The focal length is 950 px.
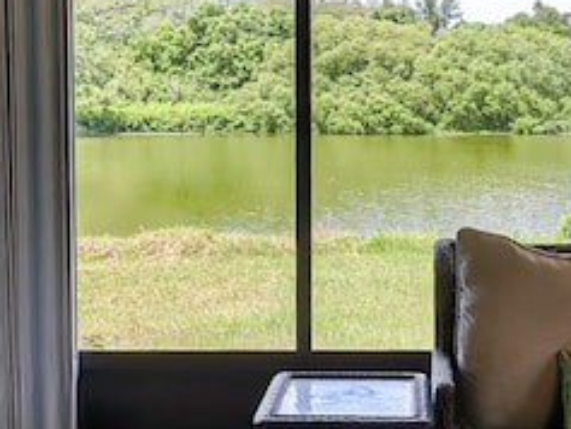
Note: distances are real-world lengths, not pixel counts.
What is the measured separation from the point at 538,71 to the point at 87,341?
1.98 meters

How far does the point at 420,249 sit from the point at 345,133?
0.53 metres

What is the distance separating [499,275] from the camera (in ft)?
8.93

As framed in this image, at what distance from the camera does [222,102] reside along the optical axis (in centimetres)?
361

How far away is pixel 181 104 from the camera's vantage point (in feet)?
11.9

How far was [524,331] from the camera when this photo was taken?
266cm

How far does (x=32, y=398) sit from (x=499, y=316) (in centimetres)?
179

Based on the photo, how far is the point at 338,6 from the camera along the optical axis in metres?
3.51

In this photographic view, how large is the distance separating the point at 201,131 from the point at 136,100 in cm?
27

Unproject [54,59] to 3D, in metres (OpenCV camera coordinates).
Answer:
(-0.82, -0.56, 3.47)

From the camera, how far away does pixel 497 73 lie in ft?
11.5

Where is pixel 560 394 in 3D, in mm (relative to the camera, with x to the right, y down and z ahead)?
(767, 501, 2616)

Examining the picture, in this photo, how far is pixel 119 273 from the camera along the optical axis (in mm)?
3725

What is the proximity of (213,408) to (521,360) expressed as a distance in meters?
1.43

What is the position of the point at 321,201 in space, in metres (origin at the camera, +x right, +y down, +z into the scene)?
(0.14, -0.05, 3.62)

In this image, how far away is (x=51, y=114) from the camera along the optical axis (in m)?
3.49

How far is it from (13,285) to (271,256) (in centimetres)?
93

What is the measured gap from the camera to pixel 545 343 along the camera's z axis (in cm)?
264
